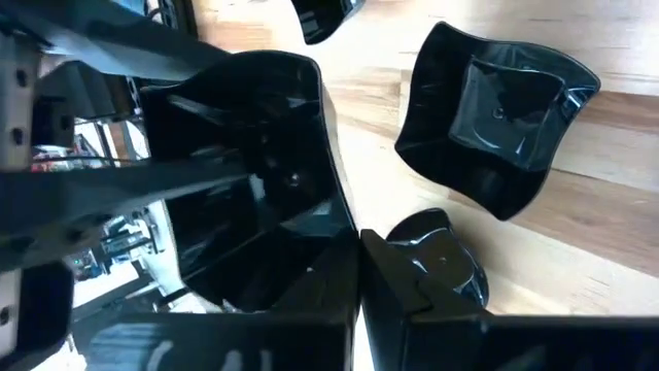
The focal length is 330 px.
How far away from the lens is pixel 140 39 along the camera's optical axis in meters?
0.11

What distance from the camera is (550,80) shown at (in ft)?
0.54

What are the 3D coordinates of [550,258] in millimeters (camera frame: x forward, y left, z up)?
(212, -140, -44)

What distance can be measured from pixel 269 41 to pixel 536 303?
0.34m

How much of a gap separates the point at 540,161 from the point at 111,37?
195mm

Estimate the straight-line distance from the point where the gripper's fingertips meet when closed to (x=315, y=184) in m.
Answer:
0.03

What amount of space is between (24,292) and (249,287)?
77mm

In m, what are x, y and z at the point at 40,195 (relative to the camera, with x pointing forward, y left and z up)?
(0.093, 0.082, -0.002)

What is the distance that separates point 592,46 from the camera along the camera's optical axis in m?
0.16

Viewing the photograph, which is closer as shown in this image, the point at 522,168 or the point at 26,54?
the point at 26,54

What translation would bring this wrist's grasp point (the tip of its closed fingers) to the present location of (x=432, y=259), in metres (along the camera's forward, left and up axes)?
(0.139, -0.065, -0.033)

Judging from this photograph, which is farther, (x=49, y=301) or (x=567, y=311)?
(x=567, y=311)

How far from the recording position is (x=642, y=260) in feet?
0.58

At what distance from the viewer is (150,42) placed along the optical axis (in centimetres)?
10.7

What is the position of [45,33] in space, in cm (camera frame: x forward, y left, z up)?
(10.3, 9.0, 4.9)

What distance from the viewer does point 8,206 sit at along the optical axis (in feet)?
0.29

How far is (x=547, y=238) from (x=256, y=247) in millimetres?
182

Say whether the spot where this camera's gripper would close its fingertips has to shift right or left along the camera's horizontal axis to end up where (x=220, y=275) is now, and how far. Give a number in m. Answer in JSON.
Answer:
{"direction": "left", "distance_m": 0.055}

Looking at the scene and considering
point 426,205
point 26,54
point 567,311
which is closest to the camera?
point 26,54

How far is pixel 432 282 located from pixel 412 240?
193mm

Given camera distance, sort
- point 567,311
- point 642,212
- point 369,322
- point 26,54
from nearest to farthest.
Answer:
point 369,322 → point 26,54 → point 642,212 → point 567,311

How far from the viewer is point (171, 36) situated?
110 mm

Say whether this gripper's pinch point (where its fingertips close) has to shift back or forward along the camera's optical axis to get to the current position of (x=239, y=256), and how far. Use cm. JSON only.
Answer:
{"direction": "forward", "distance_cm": 2.9}

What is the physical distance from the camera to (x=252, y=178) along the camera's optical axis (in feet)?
0.45

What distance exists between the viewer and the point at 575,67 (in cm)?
14.6

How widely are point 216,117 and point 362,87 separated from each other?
180 millimetres

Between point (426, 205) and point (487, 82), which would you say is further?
point (426, 205)
